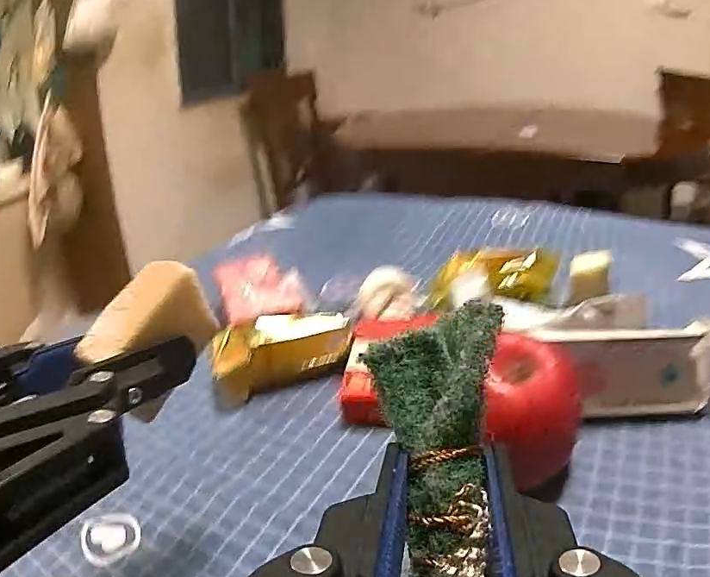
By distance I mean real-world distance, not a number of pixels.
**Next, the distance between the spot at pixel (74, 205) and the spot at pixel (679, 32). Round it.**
233 centimetres

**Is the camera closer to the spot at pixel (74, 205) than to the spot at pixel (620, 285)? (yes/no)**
no

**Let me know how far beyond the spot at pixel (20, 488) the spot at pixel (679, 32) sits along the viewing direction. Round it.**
162 centimetres

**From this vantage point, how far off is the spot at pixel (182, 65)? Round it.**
171 centimetres

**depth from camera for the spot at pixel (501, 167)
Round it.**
112 centimetres

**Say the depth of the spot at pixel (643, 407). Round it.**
26 centimetres

